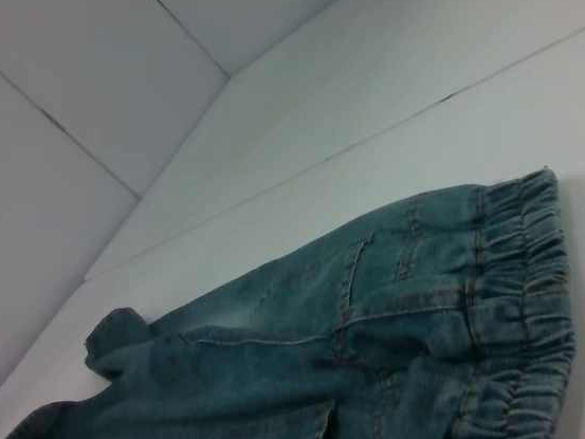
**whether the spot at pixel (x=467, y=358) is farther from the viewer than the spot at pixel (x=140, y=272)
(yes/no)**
no

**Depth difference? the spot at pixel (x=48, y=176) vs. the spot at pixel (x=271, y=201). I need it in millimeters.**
Roughly 367 millimetres farther from the camera.

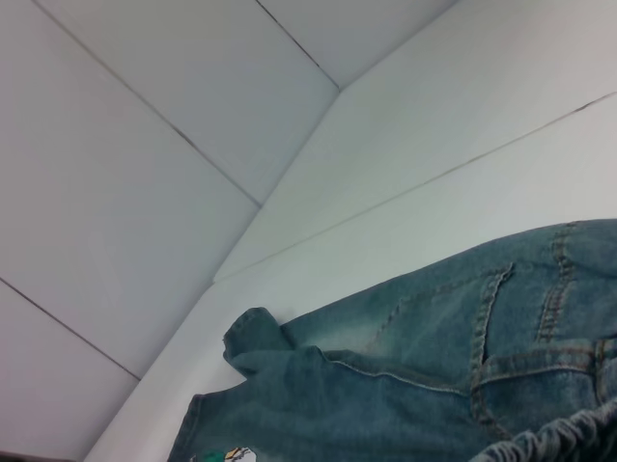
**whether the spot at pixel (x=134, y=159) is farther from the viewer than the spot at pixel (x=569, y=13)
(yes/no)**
yes

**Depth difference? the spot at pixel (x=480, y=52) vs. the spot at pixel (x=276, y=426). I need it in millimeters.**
Roughly 322 millimetres farther from the camera.

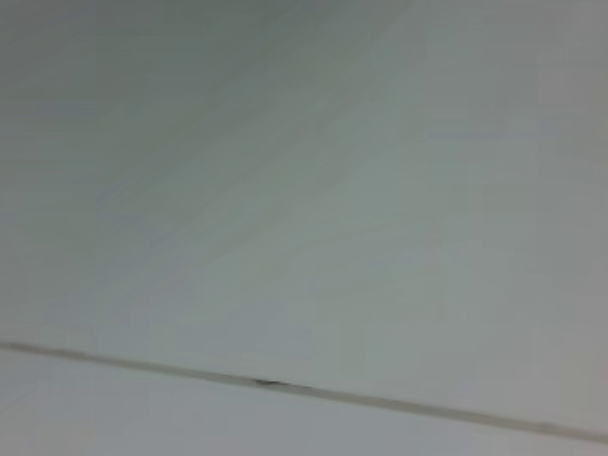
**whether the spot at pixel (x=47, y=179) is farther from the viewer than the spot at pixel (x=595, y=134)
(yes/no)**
yes

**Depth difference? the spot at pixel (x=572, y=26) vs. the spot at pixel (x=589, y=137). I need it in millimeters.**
Roughly 103 millimetres farther from the camera.

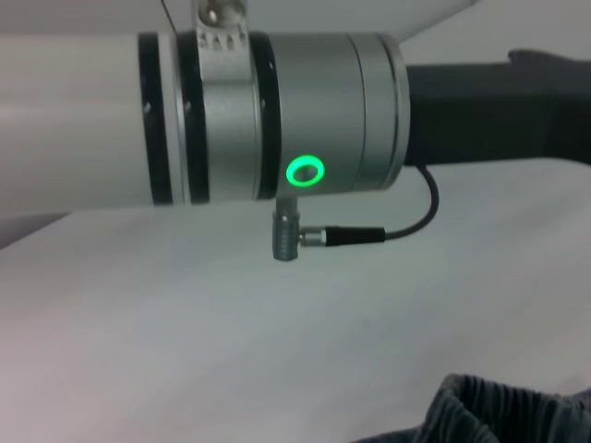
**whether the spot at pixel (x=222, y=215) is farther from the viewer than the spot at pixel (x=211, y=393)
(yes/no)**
yes

